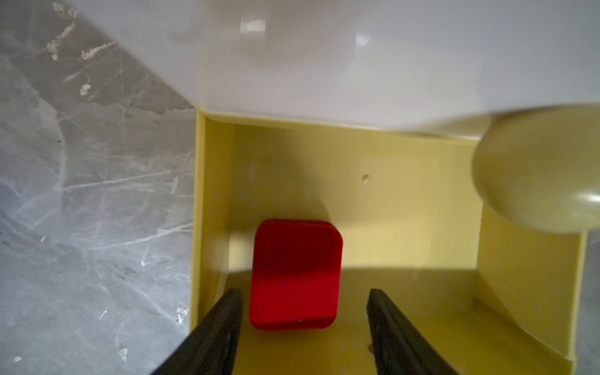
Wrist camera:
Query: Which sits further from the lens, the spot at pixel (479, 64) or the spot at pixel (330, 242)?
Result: spot at pixel (330, 242)
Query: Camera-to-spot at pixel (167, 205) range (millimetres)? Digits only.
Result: 140
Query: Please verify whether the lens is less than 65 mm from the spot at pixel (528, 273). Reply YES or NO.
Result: NO
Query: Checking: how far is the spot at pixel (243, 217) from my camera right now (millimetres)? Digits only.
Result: 144
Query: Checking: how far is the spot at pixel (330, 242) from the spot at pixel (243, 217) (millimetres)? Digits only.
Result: 61
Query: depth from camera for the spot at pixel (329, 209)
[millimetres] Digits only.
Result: 152
